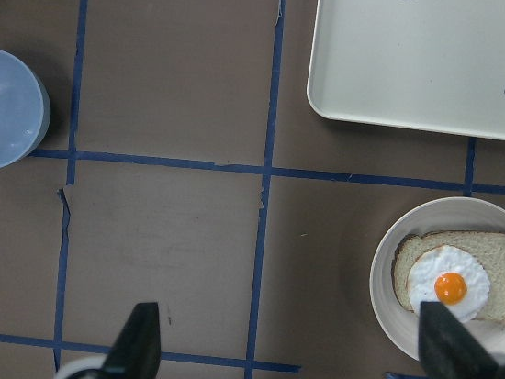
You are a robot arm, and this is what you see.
How much does the wrist need to advance for the fingertips to be even with the fried egg, in millimeters?
It's 313 millimetres.
From the jaws, how far left or right is the fried egg, in millimeters?
Something like 205 millimetres to the right.
How much further along its pointing direction must the tool tip go to reach the level of the plate at (453, 213), in millimeters?
Roughly 337 millimetres ahead of the tips.
